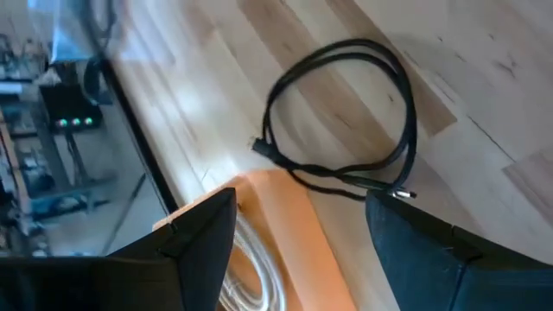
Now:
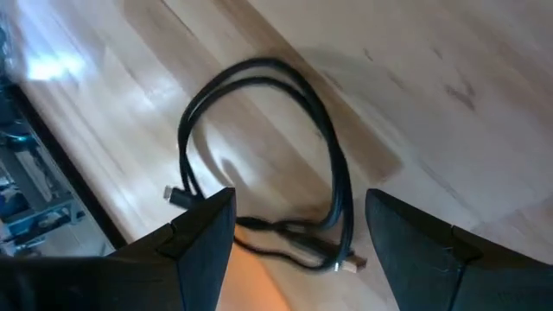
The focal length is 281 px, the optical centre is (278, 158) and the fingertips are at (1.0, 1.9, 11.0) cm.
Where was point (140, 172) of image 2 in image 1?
[214, 136]
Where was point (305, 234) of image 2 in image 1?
[363, 177]
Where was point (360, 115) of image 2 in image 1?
[428, 83]
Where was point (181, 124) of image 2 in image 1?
[270, 91]
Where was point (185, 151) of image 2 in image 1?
[269, 113]
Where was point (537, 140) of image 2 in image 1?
out of view
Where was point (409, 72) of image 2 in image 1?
[470, 51]
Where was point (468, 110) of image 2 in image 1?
[512, 79]
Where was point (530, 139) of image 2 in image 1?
out of view
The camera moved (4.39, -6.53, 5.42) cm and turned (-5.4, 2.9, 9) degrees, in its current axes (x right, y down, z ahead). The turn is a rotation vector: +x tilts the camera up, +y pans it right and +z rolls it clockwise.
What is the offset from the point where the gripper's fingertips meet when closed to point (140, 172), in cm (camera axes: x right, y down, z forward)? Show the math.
In image 1: (214, 136)
Lens distortion: small
With the camera's turn undone = (214, 136) rotated by (5.4, -2.9, -9) degrees = (193, 120)
Shift in x = 193 - 140 = 53 px
Pixels from centre = 193 - 278 = -85 px
Depth = (focal length × move right - pixels from centre × move ahead) / shift = (281 × 4.39 - (-85) × 5.42) / 53 = (1233.59 - (-460.7)) / 53 = 1694.29 / 53 = 32.0 cm
Right of the camera = (x - centre x) × depth / focal length = (140 - 278) × 32.0 / 281 = -15.7 cm
Down from the camera = (y - centre y) × depth / focal length = (172 - 158) × 32.0 / 281 = 1.6 cm
Offset = (right, down, depth) - fingertips = (-15.7, 1.6, 32.0) - (1.0, 1.9, 11.0) = (-16.7, -0.3, 21.0) cm
Would closing now pinch that exact spot? no
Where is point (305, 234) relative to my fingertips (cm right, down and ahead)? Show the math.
In image 1: (363, 177)
Lens distortion: small
With the camera's turn undone = (363, 177) rotated by (5.4, -2.9, -9) degrees = (348, 138)
Shift in y = 138 - 234 = -96 px
Pixels from centre = 138 - 158 = -20 px
Depth = (focal length × move down - pixels from centre × move ahead) / shift = (281 × (-6.53) - (-20) × 5.42) / (-96) = (-1834.93 - (-108.4)) / (-96) = -1726.53 / (-96) = 18.0 cm
Right of the camera = (x - centre x) × depth / focal length = (305 - 278) × 18.0 / 281 = 1.7 cm
Down from the camera = (y - centre y) × depth / focal length = (234 - 158) × 18.0 / 281 = 4.9 cm
Offset = (right, down, depth) - fingertips = (1.7, 4.9, 18.0) - (1.0, 1.9, 11.0) = (0.7, 3.0, 7.0) cm
Would closing now pinch that exact spot? no
